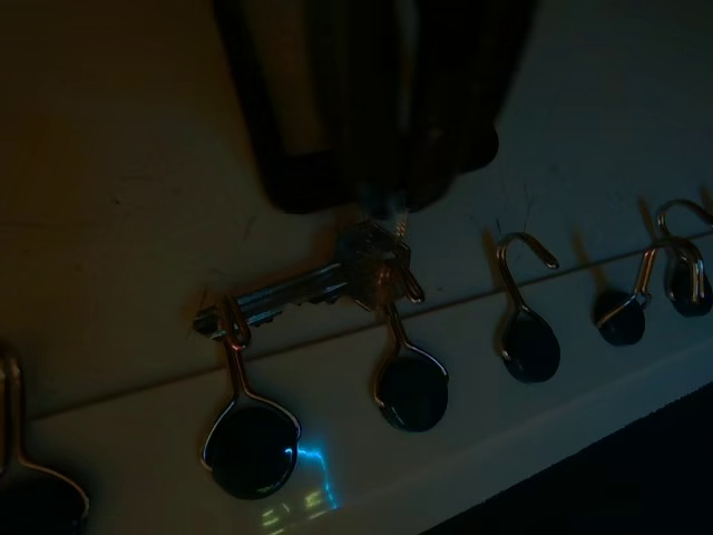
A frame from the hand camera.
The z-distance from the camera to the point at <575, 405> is 5.5 inches.
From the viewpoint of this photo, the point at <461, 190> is 5.4 inches away.
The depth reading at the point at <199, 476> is 3.8 inches.
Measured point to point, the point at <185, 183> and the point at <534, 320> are 4.2 inches apart.
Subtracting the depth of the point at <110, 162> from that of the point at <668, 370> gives 2.3 inches.
